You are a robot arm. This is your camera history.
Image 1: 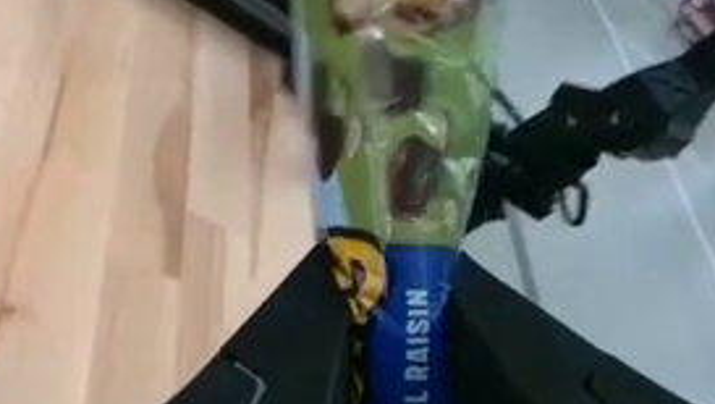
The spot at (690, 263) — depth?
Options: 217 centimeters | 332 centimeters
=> 332 centimeters
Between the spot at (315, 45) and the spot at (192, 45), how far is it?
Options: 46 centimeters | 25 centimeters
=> 46 centimeters
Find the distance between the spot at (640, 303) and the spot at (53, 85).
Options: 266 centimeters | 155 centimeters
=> 266 centimeters
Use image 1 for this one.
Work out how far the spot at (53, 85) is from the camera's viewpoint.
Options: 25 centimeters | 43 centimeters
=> 43 centimeters
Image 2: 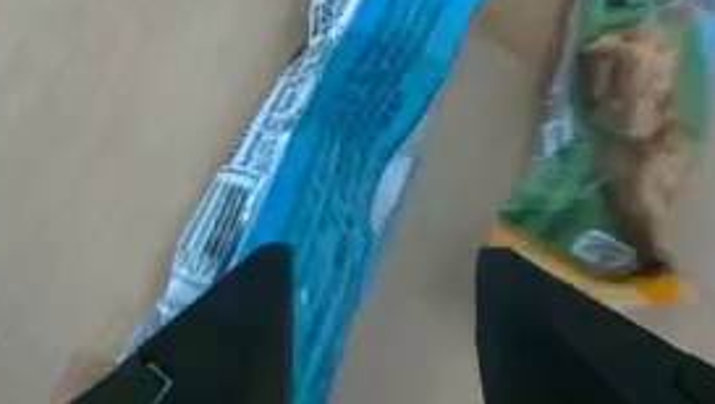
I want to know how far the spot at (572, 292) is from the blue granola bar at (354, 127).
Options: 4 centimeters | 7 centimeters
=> 7 centimeters
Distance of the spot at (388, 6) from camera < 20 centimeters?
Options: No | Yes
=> Yes
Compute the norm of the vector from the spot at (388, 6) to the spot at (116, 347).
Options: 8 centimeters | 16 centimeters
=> 8 centimeters
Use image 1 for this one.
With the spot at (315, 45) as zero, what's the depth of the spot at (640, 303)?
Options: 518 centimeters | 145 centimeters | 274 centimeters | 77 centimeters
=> 274 centimeters
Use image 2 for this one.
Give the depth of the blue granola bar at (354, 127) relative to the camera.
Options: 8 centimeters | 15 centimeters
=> 15 centimeters
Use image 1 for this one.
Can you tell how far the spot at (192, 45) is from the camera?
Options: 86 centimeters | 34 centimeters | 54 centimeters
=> 54 centimeters
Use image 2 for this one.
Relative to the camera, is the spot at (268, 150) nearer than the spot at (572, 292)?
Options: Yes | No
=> No
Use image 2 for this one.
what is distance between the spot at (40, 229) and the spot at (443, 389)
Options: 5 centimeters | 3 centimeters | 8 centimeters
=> 8 centimeters
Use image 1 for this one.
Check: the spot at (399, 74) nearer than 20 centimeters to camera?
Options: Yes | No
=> Yes
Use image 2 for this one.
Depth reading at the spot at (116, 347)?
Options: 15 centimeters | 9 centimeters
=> 15 centimeters
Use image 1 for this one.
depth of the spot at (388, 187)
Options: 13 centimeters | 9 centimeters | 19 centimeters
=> 9 centimeters
